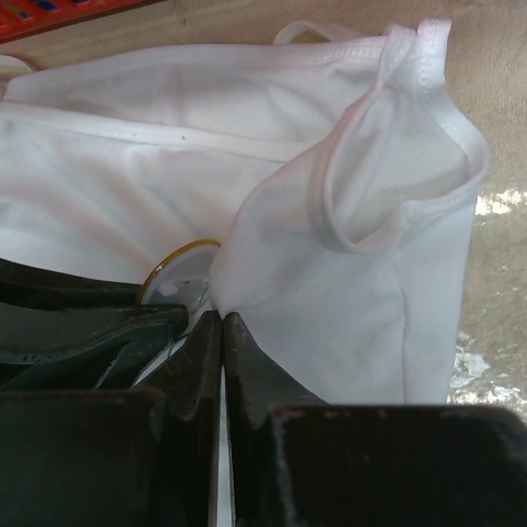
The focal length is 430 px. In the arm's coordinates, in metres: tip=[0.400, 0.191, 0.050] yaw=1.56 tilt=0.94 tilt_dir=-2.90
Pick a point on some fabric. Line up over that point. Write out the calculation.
Fabric: at (329, 159)
Where the gripper would land: (248, 314)
Error right in the image ≈ 0.036 m
Error up in the image ≈ 0.056 m
Image right, in the arm's axes = (cos(yaw), sin(yaw)) = (cos(1.56), sin(1.56)) = (0.011, 1.000)
Image up, in the arm's axes = (-sin(yaw), cos(yaw)) = (-1.000, 0.011)
Move = error right · image right + error up · image up = 0.036 · (0.011, 1.000) + 0.056 · (-1.000, 0.011) = (-0.056, 0.037) m
New position = tip + move = (0.400, 0.191) + (-0.056, 0.037) = (0.344, 0.228) m
Distance to move = √((-0.056)² + 0.037²) = 0.067 m
Lined up before the move (within 0.02 m)? 0.067 ≥ 0.02, so no
